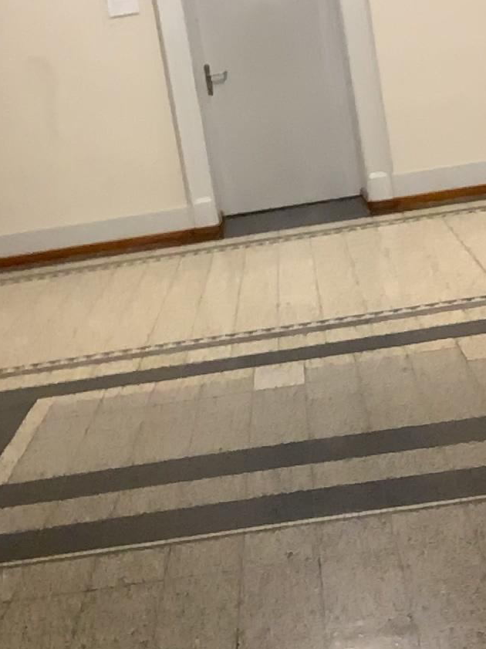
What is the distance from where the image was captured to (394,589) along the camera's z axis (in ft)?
9.73

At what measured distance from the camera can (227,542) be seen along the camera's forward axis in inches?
132

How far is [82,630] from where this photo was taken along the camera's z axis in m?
3.01

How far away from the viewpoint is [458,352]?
15.1ft

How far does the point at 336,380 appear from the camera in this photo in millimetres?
4515

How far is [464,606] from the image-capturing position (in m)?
2.84

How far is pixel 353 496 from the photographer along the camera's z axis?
353 cm
